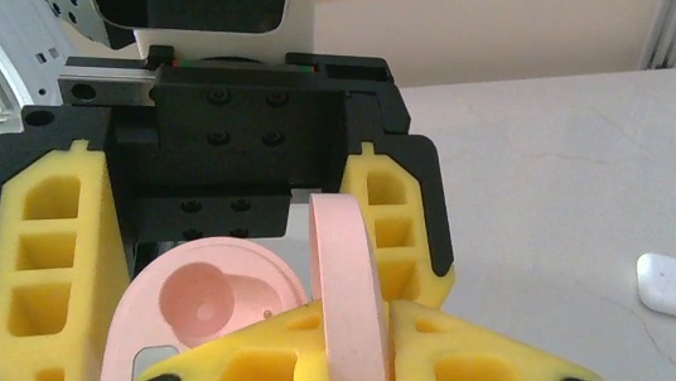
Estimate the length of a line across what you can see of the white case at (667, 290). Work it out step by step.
Physical span: about 5.4 cm
Edge pixels: (667, 256), (667, 316)
Span in the image = 316 - 256 = 60 px
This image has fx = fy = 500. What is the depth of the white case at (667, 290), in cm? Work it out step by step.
Depth = focal length * physical span / span in the image = 500 * 5.4 / 60 = 45.0 cm
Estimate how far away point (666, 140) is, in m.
0.623
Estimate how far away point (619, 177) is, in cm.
57.1
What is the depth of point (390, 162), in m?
0.133
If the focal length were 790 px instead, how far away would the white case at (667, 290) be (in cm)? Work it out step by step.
Depth = focal length * physical span / span in the image = 790 * 5.4 / 60 = 71.1 cm
